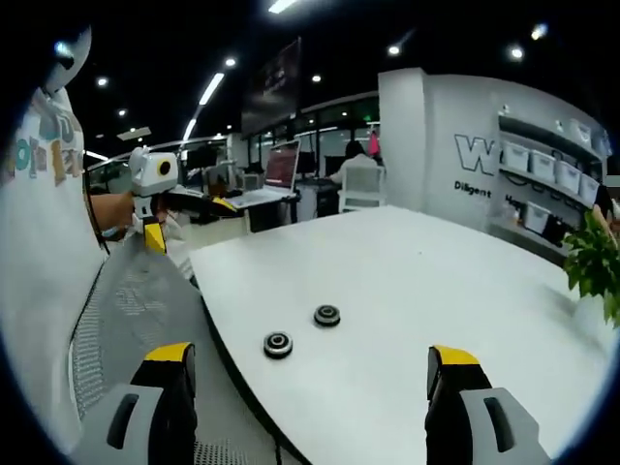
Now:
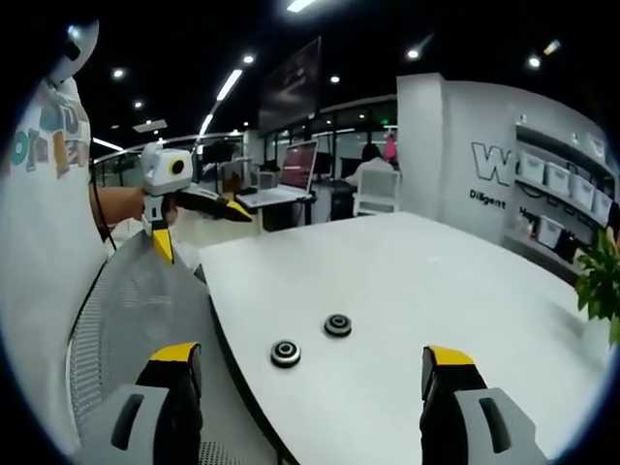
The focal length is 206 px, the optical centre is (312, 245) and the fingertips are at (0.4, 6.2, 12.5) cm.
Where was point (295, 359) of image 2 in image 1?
[288, 350]
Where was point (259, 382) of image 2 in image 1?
[253, 373]
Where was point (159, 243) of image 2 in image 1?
[151, 236]
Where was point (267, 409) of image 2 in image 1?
[263, 399]
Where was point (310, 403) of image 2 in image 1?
[304, 391]
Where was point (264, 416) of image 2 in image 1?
[261, 406]
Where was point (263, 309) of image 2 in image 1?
[253, 304]
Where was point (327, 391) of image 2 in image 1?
[320, 379]
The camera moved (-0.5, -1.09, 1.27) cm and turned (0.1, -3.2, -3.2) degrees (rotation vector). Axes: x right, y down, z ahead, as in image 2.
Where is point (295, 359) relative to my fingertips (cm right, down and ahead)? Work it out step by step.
Match in image 1: (288, 350)
Lens distortion: too large to triangulate
Depth by eye: about 24.4 cm
Right of the camera: about -2.2 cm
Down from the camera: about 15.2 cm
From the fingertips = (right, down, depth) - fingertips = (-2.2, 15.2, 24.4) - (0.4, 6.2, 12.5) = (-2.6, 9.0, 11.9) cm
Between the fingers? no
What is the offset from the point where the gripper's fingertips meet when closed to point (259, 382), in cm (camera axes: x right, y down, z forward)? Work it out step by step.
Match in image 1: (253, 373)
Lens distortion: too large to triangulate
Depth by eye: about 21.9 cm
Right of the camera: about -7.0 cm
Down from the camera: about 17.8 cm
From the fingertips = (right, down, depth) - fingertips = (-7.0, 17.8, 21.9) - (0.4, 6.2, 12.5) = (-7.4, 11.6, 9.4) cm
Between the fingers? no
